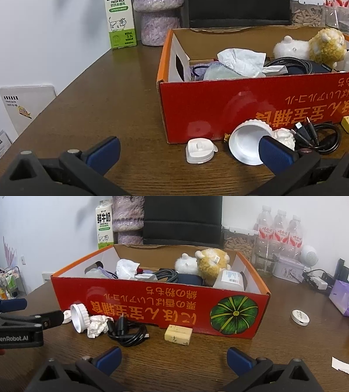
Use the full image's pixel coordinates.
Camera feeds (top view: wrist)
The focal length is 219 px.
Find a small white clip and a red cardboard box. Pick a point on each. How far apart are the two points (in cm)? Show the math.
Small white clip: pixel (199, 150), depth ~ 19.9 cm
Red cardboard box: pixel (279, 102), depth ~ 19.8 cm
Gap across the image ~ 9.0 cm
Depth gap = 19.9 - 19.8 = 0.1 cm
Total distance = sqrt(gap across the image**2 + depth gap**2) = sqrt(9.0**2 + 0.1**2) = 9.0 cm
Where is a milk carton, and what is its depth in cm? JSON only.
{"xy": [119, 5], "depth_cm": 53.7}
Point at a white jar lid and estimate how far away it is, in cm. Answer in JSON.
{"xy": [245, 142], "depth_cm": 18.5}
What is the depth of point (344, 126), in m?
0.210
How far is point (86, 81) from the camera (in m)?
0.389
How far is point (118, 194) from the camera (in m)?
0.062
